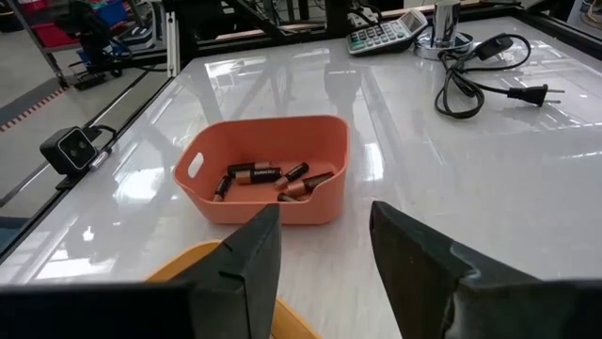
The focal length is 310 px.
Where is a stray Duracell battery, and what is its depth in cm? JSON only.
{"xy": [268, 174], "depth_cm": 31.5}
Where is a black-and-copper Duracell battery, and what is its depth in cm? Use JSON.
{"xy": [299, 169], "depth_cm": 31.2}
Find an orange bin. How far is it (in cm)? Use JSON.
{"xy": [292, 140], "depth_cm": 32.1}
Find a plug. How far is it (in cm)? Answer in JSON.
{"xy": [531, 94], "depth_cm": 35.5}
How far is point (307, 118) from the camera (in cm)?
30.5
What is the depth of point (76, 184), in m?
0.383
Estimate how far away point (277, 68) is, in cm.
58.8
